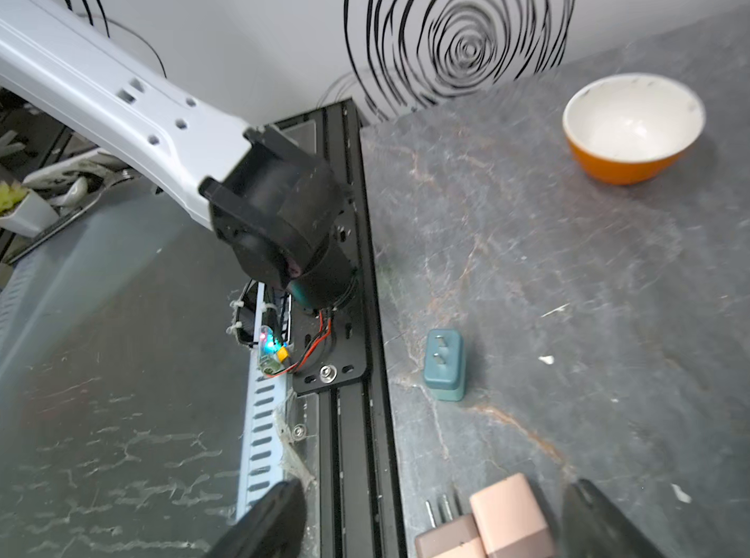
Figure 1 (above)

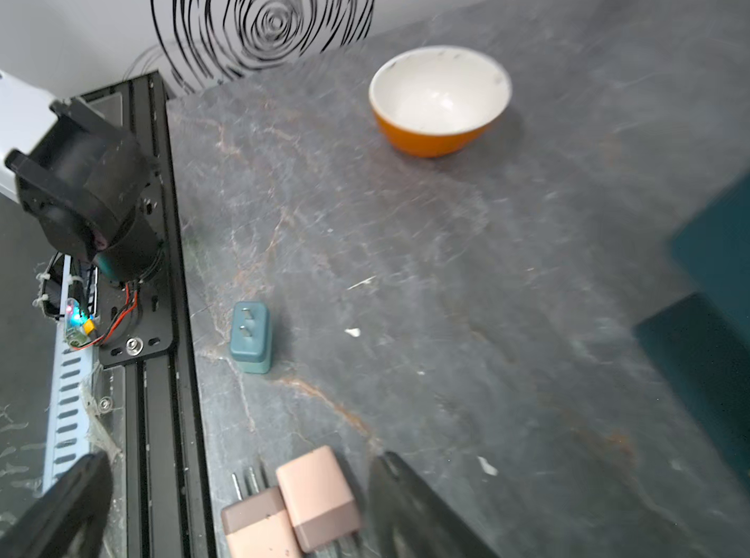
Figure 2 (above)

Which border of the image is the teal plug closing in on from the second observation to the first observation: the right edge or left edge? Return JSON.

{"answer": "right edge"}

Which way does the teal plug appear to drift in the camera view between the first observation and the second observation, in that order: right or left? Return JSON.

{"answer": "left"}

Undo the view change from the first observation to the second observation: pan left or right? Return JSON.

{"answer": "left"}

